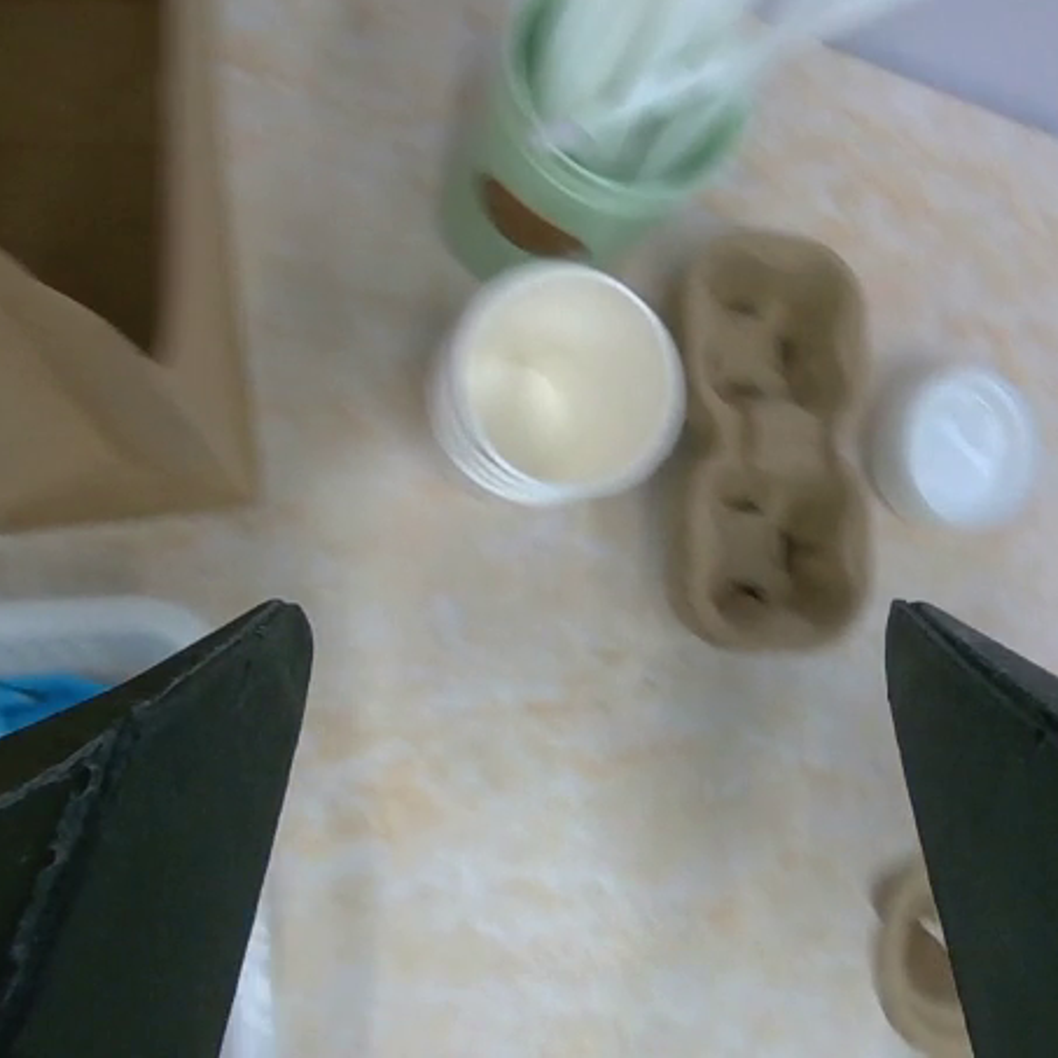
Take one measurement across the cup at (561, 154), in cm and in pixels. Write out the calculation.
Actual size ≈ 9.2 cm
Edges: (483, 96), (655, 225)
Size in pixels = √((655 - 483)² + (225 - 96)²) = 215 px
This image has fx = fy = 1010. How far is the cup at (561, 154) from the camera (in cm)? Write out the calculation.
Depth = focal length × actual size / size in pixels = 1010 × 9.2 / 215 = 43.2 cm
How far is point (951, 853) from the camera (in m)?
0.122
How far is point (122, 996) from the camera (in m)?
0.091
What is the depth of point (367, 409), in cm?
52.0
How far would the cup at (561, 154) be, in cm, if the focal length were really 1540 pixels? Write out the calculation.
Depth = focal length × actual size / size in pixels = 1540 × 9.2 / 215 = 65.9 cm
